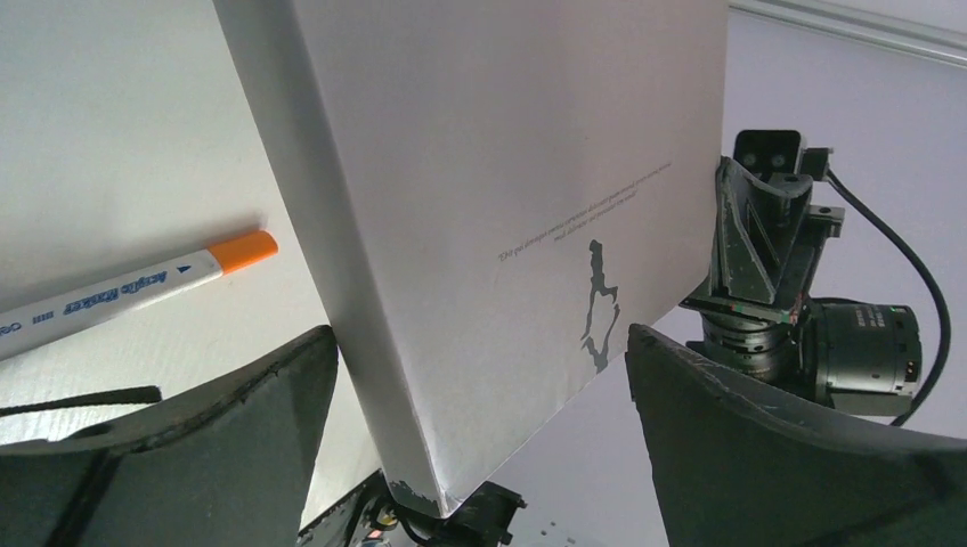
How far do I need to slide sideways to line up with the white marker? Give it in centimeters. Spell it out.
left thirteen centimetres
